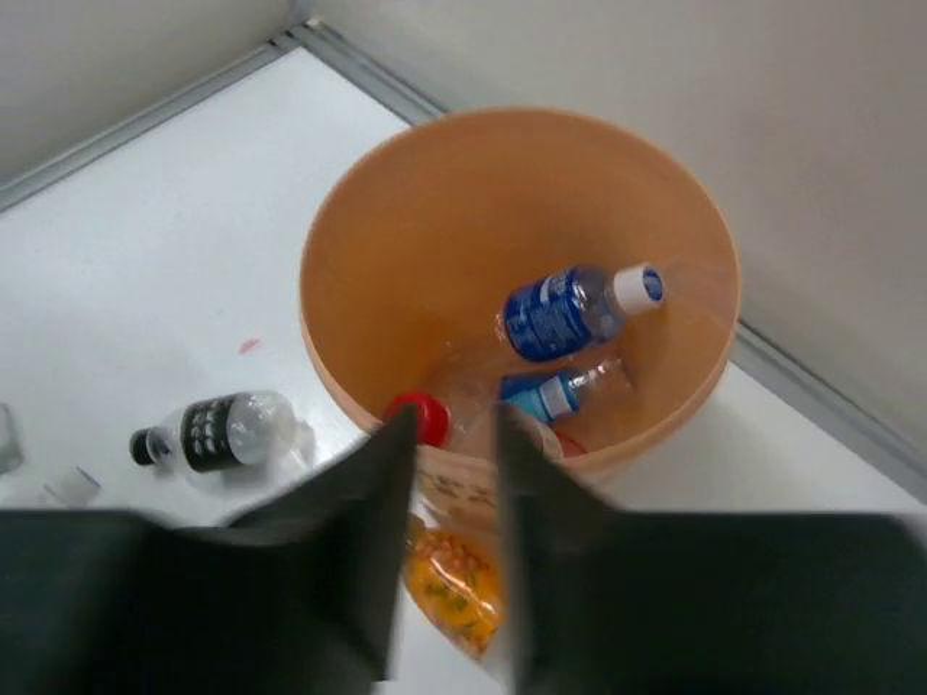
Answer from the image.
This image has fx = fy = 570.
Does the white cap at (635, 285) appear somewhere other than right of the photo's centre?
No.
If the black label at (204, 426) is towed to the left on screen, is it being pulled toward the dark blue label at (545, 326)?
No.
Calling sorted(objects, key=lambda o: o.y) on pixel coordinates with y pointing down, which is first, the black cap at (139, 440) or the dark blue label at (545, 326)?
The dark blue label.
